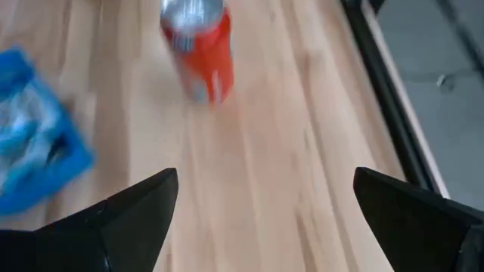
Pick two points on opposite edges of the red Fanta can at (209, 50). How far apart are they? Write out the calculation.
True span ~ 5.5 cm
Endpoints: (172, 53), (230, 49)
Span in pixels = sqrt((230 - 172)**2 + (53 - 49)**2) = 58 px
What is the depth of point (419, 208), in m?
0.072
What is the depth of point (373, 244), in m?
0.261
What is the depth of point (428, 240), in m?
0.069
